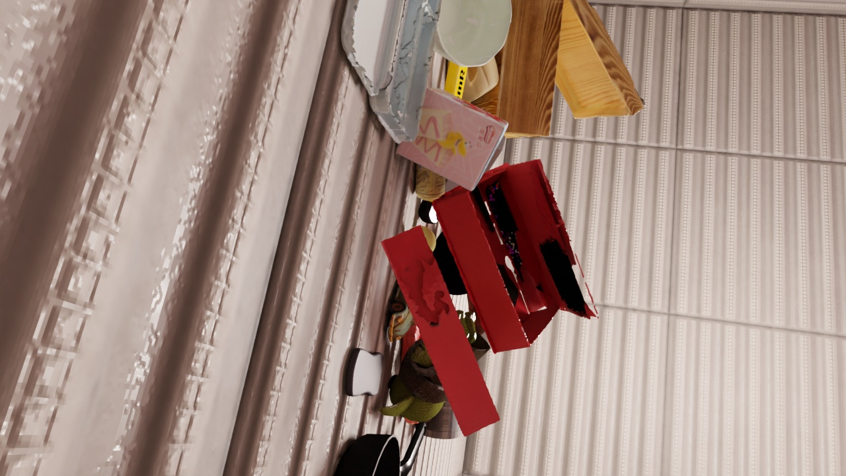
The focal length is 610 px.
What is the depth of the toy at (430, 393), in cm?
75.6
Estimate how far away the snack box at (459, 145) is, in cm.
67.4
